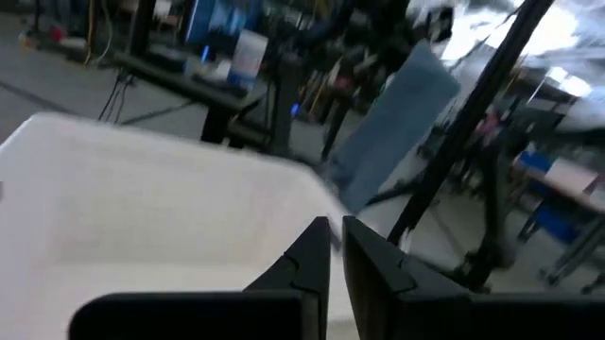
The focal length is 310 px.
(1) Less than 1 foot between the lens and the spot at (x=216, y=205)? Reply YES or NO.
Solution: NO.
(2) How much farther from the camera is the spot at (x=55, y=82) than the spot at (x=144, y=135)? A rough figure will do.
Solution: 9 feet.
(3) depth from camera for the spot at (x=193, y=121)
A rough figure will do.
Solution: 12 feet.
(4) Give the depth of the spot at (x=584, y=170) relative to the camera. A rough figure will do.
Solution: 13 feet.
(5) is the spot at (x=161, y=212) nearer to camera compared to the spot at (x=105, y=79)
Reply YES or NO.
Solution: YES.
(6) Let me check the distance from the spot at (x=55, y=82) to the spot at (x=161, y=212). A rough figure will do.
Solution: 13 feet.
